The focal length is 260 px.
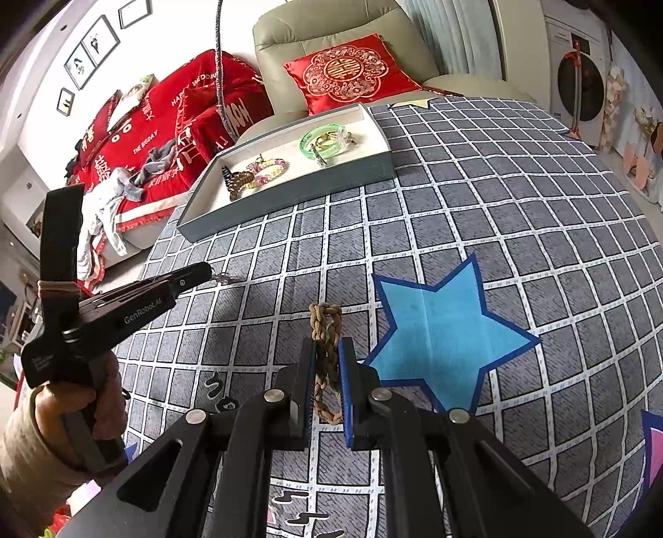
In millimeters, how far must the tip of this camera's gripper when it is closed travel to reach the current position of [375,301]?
73

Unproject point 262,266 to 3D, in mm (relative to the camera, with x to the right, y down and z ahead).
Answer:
(-62, -16, 249)

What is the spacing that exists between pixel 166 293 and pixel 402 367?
0.532 ft

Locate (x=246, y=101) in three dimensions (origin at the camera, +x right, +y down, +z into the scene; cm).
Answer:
(-40.5, -94.7, 103.9)

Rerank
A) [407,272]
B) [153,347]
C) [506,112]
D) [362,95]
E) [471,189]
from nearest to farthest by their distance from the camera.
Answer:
[407,272], [471,189], [153,347], [506,112], [362,95]

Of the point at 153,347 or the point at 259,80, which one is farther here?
the point at 259,80

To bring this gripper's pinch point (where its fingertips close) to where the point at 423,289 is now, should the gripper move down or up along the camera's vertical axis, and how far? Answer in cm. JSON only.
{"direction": "up", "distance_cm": 3.2}

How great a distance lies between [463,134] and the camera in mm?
276

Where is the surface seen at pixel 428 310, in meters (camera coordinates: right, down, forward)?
(0.073, 0.019, 0.170)

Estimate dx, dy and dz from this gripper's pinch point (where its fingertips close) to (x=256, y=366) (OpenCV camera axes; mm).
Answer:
(-55, 30, 60)

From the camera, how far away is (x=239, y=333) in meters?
0.213

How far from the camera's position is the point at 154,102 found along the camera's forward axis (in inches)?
42.34

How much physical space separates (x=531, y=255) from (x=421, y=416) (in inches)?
7.01

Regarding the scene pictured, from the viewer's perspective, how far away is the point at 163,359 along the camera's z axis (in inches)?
8.93

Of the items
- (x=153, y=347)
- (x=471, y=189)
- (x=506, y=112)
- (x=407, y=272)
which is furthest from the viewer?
(x=506, y=112)

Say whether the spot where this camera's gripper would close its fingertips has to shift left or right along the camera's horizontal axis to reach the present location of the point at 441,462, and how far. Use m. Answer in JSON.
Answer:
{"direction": "right", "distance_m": 0.033}

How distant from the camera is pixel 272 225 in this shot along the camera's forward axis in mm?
281

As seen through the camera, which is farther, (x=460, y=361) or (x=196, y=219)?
(x=196, y=219)

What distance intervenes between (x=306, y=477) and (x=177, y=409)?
5.38 inches

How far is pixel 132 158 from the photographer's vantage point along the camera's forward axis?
1.334 metres

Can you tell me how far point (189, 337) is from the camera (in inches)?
9.08

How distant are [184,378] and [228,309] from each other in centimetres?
8.2

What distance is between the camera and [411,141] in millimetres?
297

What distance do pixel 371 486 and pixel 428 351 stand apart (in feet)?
0.314

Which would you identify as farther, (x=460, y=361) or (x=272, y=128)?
(x=272, y=128)

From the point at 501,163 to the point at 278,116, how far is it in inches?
32.91

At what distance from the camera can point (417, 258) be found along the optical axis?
196mm
